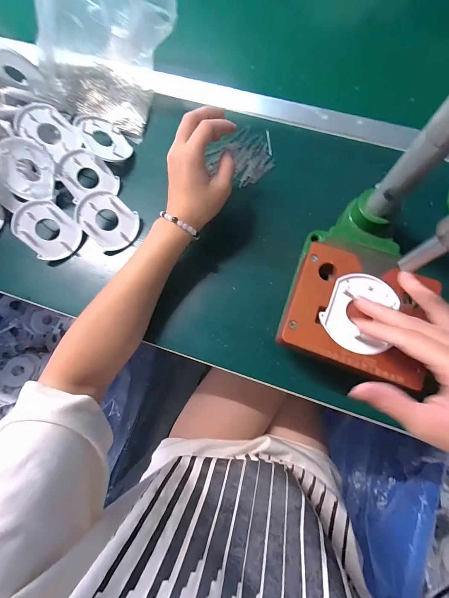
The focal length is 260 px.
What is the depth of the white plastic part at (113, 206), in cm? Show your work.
Edge pixels: (84, 197), (131, 243)
Real size ≈ 8.2 cm
Size in the image = √((131 − 84)² + (243 − 197)²) = 66 px
Distance from the camera = focal length × real size / size in the image = 260 × 8.2 / 66 = 32.3 cm
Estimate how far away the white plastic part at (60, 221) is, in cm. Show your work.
Edge pixels: (21, 205), (72, 254)
Real size ≈ 8.7 cm
Size in the image = √((72 − 21)² + (254 − 205)²) = 71 px
Distance from the camera = focal length × real size / size in the image = 260 × 8.7 / 71 = 31.9 cm
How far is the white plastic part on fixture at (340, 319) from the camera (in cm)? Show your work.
Edge pixels: (324, 310), (399, 310)
Real size ≈ 6.6 cm
Size in the image = 399 − 324 = 75 px
Distance from the camera = focal length × real size / size in the image = 260 × 6.6 / 75 = 22.9 cm
